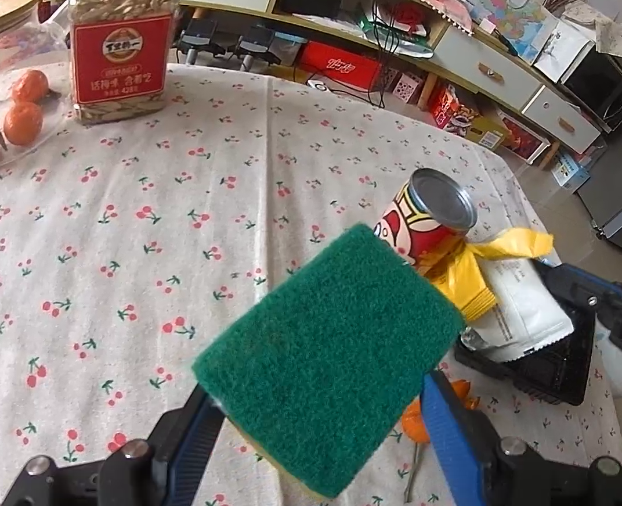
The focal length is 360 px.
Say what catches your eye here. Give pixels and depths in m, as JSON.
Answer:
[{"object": "white packet", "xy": [523, 317], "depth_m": 0.205}, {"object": "basket", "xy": [552, 369], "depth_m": 0.224}, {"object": "seed jar", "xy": [123, 32], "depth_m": 0.210}, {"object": "red tin can", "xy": [430, 224], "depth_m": 0.204}, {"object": "yellow wrapper", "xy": [477, 271], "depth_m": 0.209}, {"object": "cherry-print tablecloth", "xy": [105, 271], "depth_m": 0.196}]

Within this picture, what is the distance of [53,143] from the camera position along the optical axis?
0.777ft

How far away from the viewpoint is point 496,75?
3.517ft

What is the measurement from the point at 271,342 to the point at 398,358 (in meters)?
0.04

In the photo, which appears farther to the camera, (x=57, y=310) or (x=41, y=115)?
(x=41, y=115)

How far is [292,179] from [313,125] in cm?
9.3

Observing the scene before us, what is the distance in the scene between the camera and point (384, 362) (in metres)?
0.10

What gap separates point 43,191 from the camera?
0.689 ft

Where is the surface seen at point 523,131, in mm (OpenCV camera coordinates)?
(922, -561, 1314)

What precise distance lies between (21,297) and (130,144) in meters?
0.15

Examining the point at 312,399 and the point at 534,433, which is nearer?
the point at 312,399

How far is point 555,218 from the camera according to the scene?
4.024 feet

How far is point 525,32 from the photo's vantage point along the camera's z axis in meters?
1.06

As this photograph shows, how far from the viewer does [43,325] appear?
162 mm

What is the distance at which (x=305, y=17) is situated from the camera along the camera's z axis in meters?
0.96

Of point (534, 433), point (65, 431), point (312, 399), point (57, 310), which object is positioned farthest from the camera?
point (534, 433)

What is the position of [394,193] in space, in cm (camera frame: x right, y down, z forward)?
(8.0, -5.9, 33.6)

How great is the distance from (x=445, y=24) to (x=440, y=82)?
0.26 m
